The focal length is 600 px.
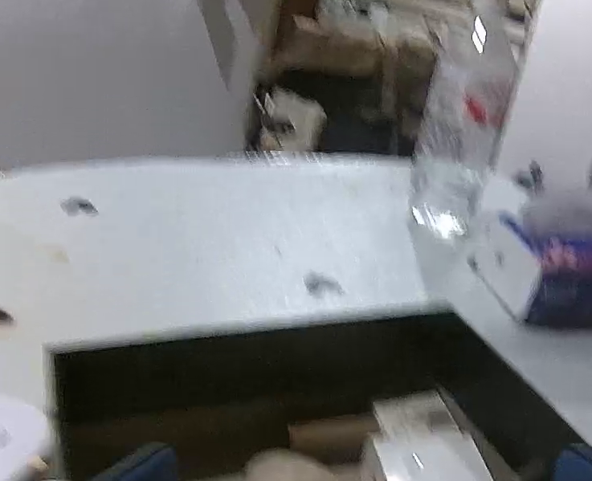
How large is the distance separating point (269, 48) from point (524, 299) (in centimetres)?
91.1

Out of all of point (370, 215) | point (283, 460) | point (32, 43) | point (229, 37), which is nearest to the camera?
point (283, 460)

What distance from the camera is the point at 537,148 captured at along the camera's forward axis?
1.84 m

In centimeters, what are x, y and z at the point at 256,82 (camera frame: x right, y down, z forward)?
(-8.5, -32.5, 120.8)

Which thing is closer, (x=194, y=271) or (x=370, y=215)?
(x=194, y=271)

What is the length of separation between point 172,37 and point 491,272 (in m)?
0.85

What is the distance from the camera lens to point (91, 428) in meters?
0.24

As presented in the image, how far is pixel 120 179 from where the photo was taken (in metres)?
0.56

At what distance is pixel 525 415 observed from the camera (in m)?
0.24

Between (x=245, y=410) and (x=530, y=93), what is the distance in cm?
186.5

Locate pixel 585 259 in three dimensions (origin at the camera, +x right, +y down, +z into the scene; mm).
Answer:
(215, 11, 411)

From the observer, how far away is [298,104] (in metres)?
1.17

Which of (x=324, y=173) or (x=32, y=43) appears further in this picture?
(x=32, y=43)

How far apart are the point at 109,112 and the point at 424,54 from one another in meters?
0.65

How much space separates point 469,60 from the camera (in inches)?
19.56

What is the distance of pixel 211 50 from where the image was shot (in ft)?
3.73

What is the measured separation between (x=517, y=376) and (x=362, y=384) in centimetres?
8.2

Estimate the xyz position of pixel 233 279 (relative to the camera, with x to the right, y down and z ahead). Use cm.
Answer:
(-4.4, 2.7, 42.4)

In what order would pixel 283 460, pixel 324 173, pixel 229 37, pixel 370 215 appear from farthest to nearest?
pixel 229 37 > pixel 324 173 > pixel 370 215 > pixel 283 460

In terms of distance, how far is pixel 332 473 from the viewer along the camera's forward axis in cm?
23.8

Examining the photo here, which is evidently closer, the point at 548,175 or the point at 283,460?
the point at 283,460

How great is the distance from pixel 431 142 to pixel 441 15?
6.404 feet

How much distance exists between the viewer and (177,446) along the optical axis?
26.4cm
